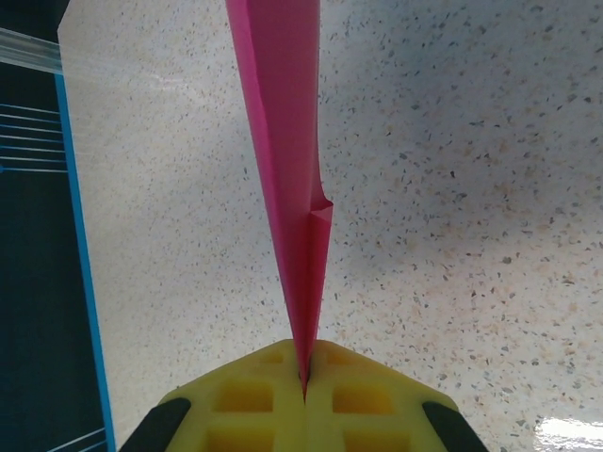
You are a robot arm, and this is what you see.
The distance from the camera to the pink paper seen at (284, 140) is seven centimetres.
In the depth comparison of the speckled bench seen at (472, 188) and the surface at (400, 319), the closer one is the speckled bench seen at (472, 188).
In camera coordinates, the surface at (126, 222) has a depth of forty-six centimetres.
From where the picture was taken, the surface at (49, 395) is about fifty-four centimetres away.
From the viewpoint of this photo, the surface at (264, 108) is six centimetres away.
